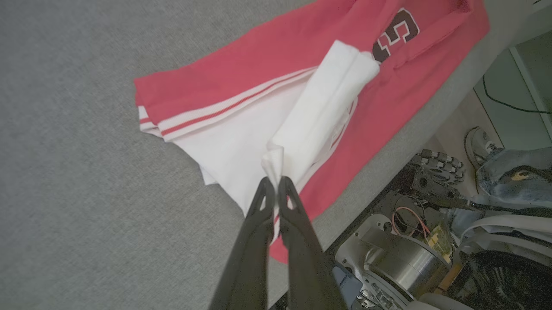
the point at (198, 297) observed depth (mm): 179
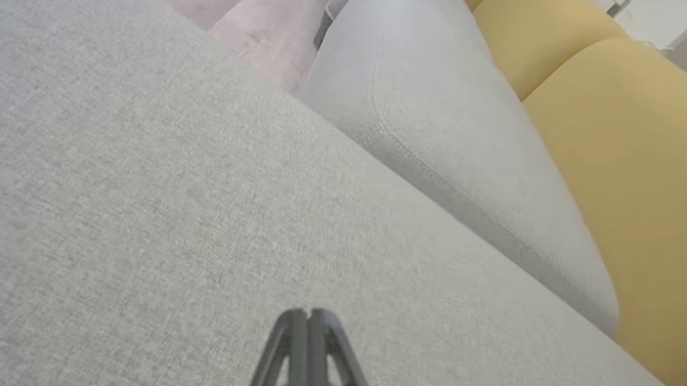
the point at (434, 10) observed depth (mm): 1504
